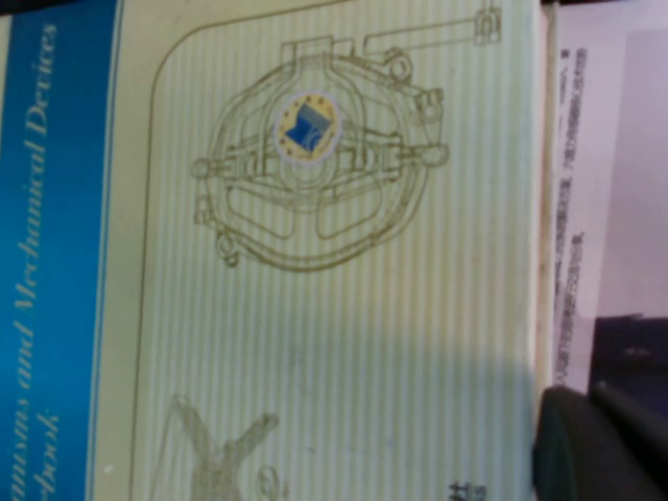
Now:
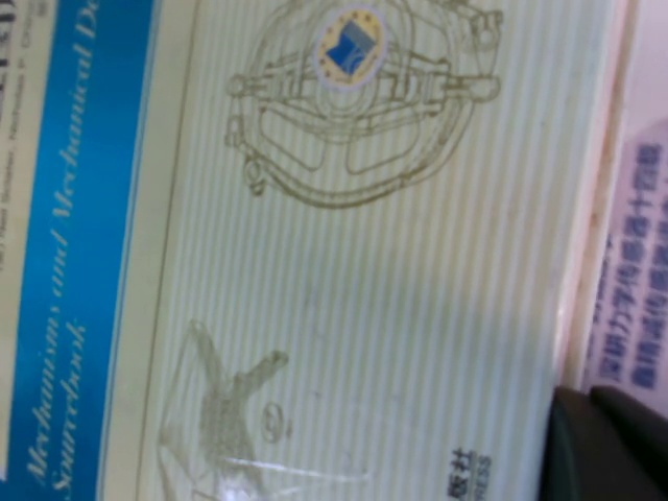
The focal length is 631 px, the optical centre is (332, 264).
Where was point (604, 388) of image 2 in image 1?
on the gripper
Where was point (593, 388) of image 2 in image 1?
on the gripper
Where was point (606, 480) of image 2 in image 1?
on the gripper
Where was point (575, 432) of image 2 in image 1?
on the gripper
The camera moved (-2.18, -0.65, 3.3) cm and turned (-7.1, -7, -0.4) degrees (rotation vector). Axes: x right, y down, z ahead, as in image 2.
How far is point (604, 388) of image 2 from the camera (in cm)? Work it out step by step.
Match in image 1: it moves with the camera, so can't triangulate
Depth by eye ≈ 11.2 cm
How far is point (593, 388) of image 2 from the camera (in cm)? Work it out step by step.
Match in image 1: it moves with the camera, so can't triangulate
Depth by eye ≈ 11.3 cm
